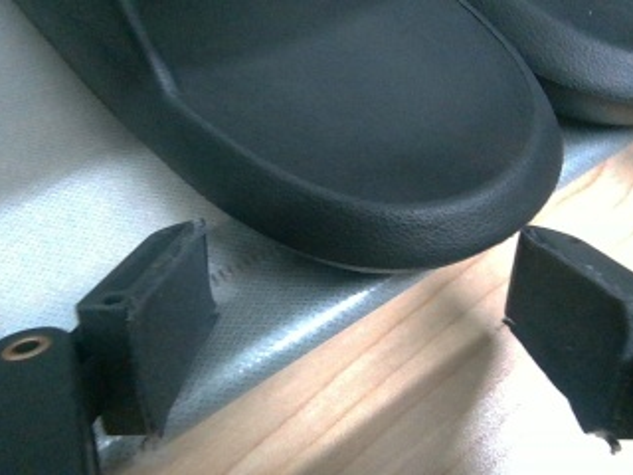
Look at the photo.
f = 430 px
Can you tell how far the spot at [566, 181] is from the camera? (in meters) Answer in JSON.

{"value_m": 0.130}

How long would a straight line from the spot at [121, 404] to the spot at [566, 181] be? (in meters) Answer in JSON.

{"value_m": 0.131}

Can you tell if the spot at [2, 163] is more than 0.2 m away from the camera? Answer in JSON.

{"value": false}

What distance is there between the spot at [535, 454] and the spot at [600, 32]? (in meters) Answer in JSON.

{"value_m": 0.113}

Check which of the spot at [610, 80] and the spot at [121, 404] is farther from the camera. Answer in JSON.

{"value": "spot at [610, 80]"}

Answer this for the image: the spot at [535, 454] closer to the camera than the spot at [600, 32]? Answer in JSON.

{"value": true}

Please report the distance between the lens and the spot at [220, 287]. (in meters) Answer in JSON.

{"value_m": 0.108}

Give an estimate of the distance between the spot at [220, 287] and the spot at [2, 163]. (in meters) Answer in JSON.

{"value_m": 0.078}

